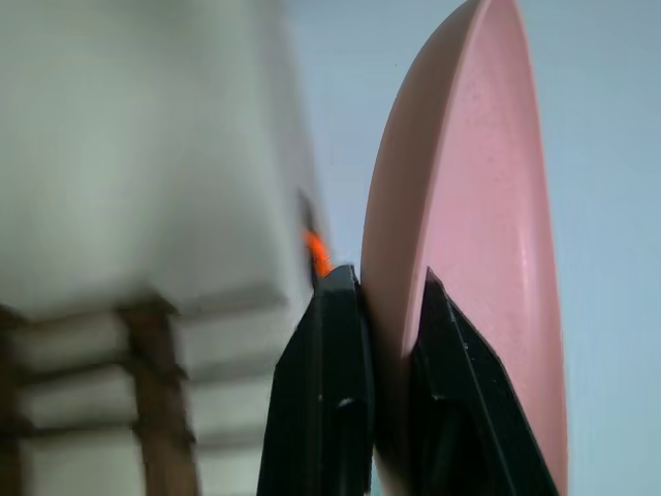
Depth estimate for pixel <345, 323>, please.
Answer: 6.6 cm
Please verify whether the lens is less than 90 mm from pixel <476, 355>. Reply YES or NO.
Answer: YES
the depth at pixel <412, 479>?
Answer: 6.4 cm
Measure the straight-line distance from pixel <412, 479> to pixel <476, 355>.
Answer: 2.2 cm
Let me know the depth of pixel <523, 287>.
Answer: 21.2 cm
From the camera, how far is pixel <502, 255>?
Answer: 19.4 cm
